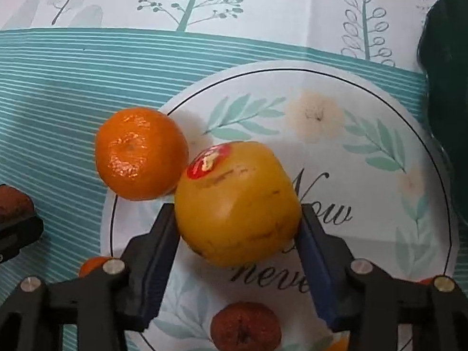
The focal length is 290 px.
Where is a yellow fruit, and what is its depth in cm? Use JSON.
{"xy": [238, 202], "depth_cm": 9.4}
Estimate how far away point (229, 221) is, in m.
0.093
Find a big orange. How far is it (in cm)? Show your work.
Location: (141, 153)
Edge pixels: (137, 107), (147, 200)
Size in pixels = sqrt((147 - 137)^2 + (200 - 107)^2) = 94 px
Physical size ≈ 4.3 cm
Distance = focal length * physical size / size in pixels = 290 * 4.3 / 94 = 13.3 cm
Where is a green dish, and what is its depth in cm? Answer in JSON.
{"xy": [450, 35], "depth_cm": 15.8}
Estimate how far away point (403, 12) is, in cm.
18.8
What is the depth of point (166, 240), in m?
0.094
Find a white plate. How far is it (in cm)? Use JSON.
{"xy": [417, 131], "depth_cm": 15.2}
